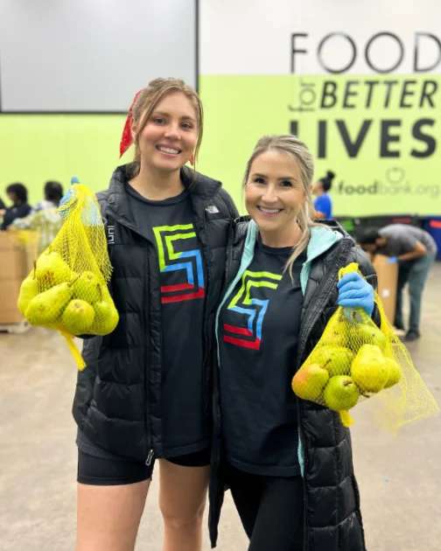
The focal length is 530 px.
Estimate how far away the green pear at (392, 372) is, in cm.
114.5
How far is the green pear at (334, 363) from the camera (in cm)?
114.6
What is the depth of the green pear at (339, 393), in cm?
111.2
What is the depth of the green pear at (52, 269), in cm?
117.2
